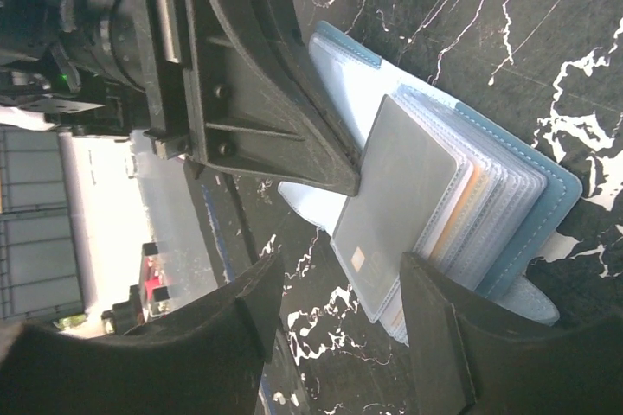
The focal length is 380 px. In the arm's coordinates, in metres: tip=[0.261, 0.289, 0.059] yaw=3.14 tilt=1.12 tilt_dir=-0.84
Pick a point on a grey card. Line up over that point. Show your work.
Grey card: at (394, 194)
Spot straight below the gripper: (386, 250)
Gap right in the picture ≈ 0.005 m
Gap up in the picture ≈ 0.025 m
Picture right, in the arm's axes = (cos(yaw), sin(yaw)) = (cos(3.14), sin(3.14)) = (-1.000, 0.002)
Picture up, in the arm's axes = (-sin(yaw), cos(yaw)) = (-0.002, -1.000)
Move = gap right × picture right + gap up × picture up = 0.005 × (-1.000, 0.002) + 0.025 × (-0.002, -1.000) = (-0.005, -0.025) m
New position = tip + move = (0.261, 0.289) + (-0.005, -0.025) = (0.256, 0.264) m
Length of the move = √((-0.005)² + (-0.025)²) = 0.025 m
Already lined up (within 0.02 m)? 0.025 ≥ 0.02, so no
